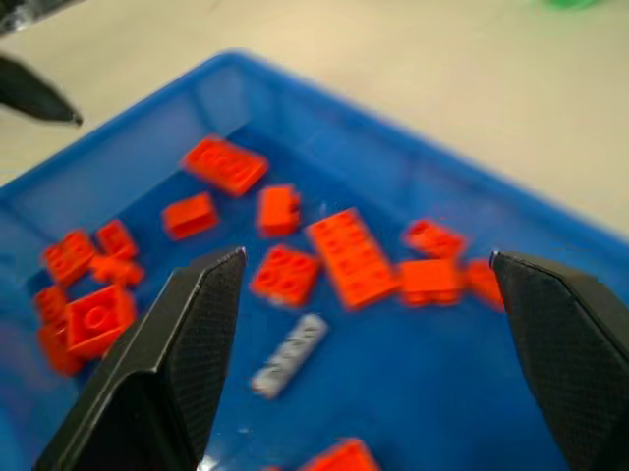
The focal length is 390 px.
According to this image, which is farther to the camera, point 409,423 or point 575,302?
point 409,423

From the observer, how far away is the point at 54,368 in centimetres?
20.3

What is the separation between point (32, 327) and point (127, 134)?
13.8cm

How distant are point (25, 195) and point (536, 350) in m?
0.283

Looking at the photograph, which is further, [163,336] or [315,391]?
[315,391]

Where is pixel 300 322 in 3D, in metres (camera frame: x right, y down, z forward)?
(-0.005, 0.047, 0.209)

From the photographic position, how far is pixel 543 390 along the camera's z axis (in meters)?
0.078

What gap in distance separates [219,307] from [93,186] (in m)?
0.235

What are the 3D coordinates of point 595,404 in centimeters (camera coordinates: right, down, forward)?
(4.8, 2.8, 6.4)

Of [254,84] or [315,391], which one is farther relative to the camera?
[254,84]

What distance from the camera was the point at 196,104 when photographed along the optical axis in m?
0.290

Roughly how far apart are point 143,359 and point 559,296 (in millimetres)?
75

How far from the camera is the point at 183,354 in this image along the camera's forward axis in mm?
63

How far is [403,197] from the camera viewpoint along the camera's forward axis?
23.2cm

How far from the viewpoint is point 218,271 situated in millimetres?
82

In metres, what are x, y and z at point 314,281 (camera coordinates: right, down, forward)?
(0.003, 0.026, 0.221)

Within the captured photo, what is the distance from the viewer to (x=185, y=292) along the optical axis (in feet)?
0.232

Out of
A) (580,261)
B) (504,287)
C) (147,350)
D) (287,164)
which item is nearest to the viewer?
(147,350)

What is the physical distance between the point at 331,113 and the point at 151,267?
14.9 centimetres

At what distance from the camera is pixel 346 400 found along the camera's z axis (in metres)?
0.183

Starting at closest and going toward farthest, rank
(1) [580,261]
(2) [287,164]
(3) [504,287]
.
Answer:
(3) [504,287]
(1) [580,261]
(2) [287,164]

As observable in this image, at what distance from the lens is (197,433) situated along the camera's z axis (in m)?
0.067
